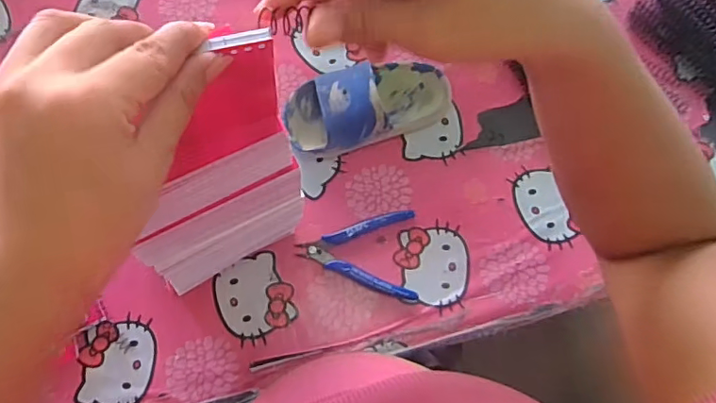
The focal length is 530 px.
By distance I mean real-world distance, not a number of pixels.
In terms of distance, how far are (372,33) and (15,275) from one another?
17.8cm

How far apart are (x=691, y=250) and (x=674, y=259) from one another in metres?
0.01

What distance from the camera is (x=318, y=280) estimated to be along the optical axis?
51.9cm

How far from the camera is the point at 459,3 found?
0.22 metres

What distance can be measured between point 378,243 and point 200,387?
220 millimetres

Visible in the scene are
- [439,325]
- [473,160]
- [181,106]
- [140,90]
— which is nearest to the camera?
[140,90]

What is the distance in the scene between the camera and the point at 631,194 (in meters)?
0.32

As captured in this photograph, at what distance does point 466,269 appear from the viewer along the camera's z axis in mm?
540

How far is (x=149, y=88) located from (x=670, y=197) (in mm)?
281

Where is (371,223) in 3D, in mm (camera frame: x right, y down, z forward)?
(11, 22, 538)

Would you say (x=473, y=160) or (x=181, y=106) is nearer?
(x=181, y=106)

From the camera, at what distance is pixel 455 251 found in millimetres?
543

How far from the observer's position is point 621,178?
31.9 cm

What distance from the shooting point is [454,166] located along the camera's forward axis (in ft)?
1.88

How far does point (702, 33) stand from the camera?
0.62 m

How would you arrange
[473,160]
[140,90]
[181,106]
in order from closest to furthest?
1. [140,90]
2. [181,106]
3. [473,160]

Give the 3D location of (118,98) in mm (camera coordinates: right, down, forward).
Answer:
(-86, -37, 181)

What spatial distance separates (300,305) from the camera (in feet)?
1.68

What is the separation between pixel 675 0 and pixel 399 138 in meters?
0.35

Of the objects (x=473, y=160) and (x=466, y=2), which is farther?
(x=473, y=160)

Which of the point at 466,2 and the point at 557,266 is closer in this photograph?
the point at 466,2

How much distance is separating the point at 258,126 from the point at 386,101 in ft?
0.97

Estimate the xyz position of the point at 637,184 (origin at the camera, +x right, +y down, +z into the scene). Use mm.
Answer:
(154, -9, 316)
